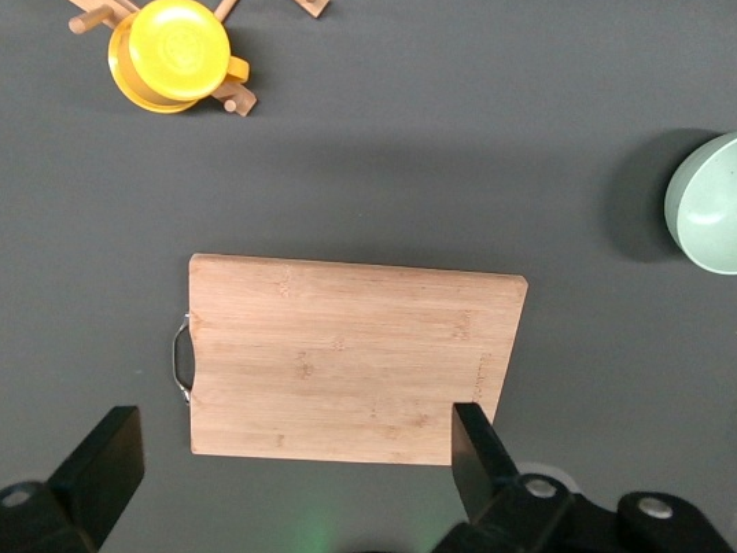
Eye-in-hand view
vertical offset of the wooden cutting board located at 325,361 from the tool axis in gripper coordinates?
Go 10.0 centimetres down.
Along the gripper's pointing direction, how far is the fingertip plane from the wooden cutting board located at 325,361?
38.1 centimetres ahead.
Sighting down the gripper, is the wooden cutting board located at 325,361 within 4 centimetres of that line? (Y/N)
N.
